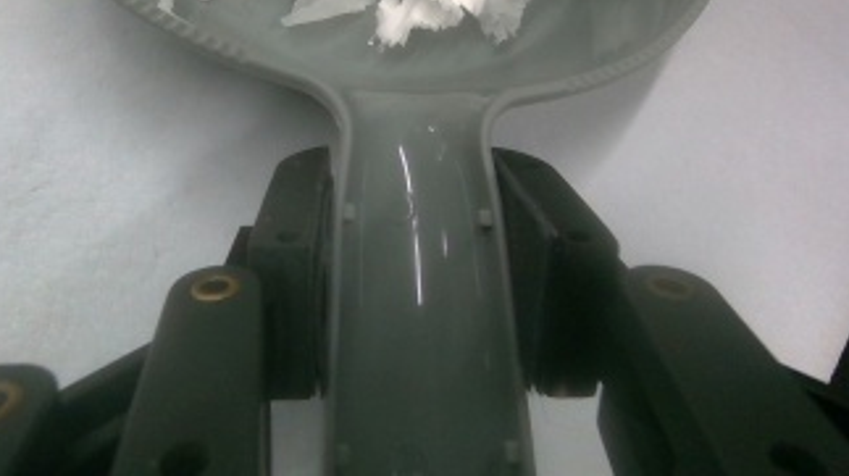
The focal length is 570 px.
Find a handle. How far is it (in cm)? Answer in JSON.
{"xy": [427, 390], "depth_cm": 7.3}
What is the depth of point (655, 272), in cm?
7.2
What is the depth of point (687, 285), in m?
0.069
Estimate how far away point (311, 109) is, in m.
0.119
